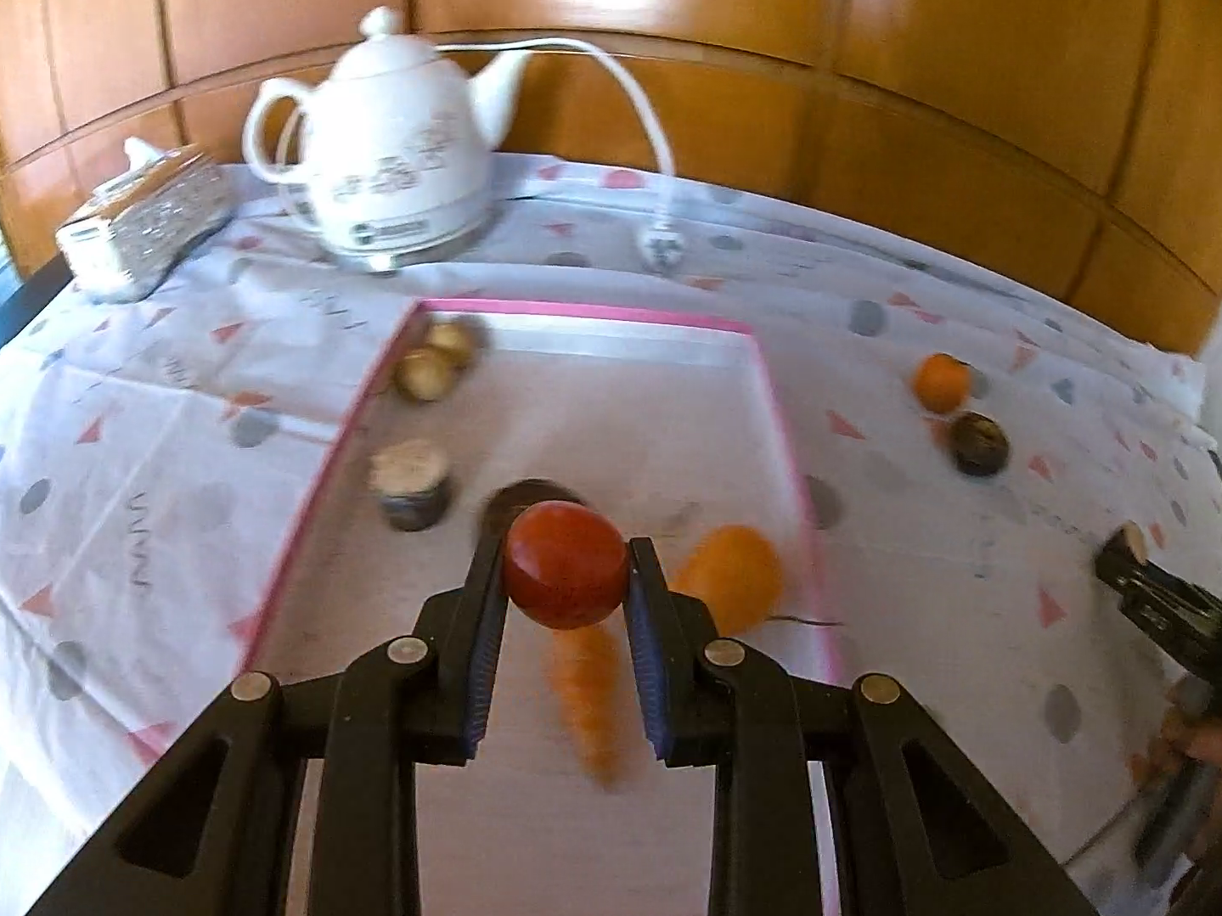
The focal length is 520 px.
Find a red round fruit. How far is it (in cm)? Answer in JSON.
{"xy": [565, 576], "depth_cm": 10.4}
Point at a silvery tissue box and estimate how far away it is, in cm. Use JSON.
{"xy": [142, 224], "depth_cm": 33.7}
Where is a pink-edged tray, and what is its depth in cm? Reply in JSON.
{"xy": [592, 314], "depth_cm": 27.6}
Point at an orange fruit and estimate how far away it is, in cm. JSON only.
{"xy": [731, 573], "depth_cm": 15.5}
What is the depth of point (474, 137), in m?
0.337
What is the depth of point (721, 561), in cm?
15.8
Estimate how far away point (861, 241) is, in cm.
41.7
